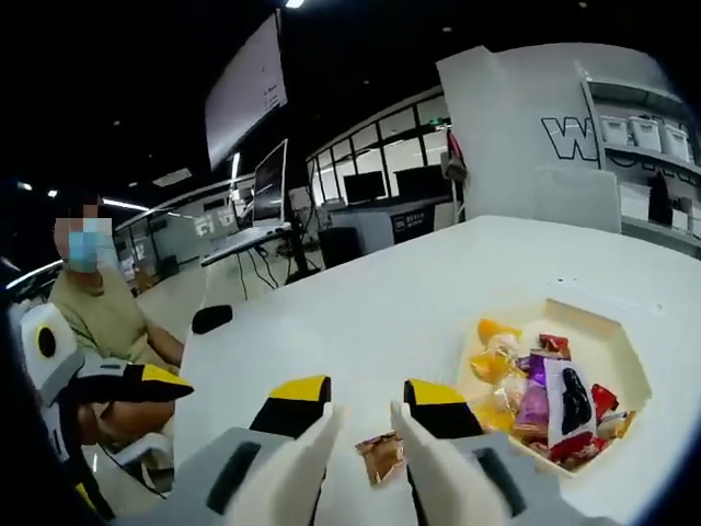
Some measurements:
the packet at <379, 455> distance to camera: 5 in.
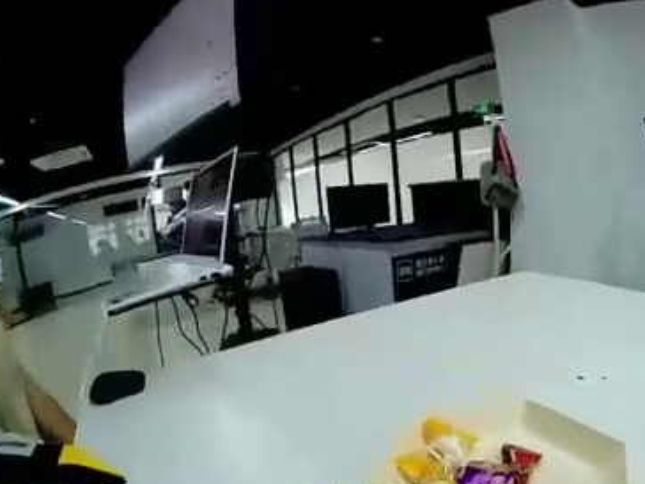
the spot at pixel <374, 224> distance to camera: 122 in.
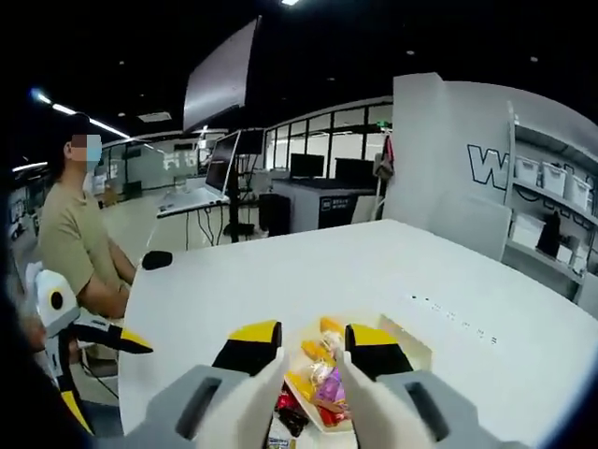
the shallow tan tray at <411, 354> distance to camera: 9 in.
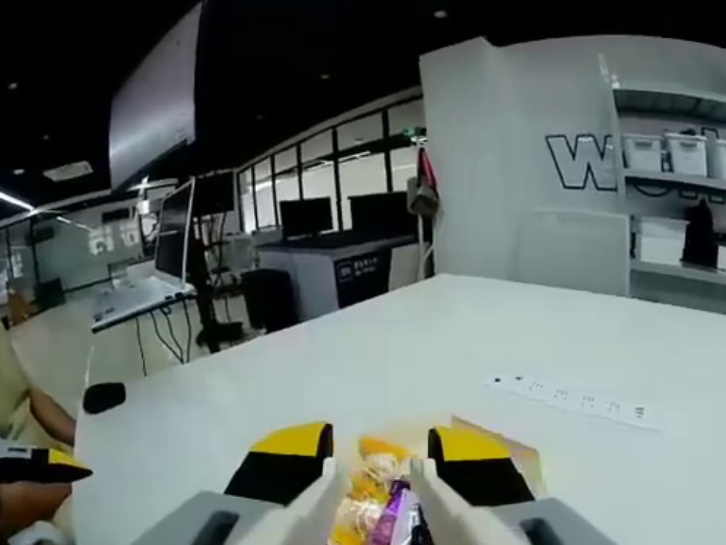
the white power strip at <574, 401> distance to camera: 13 in.
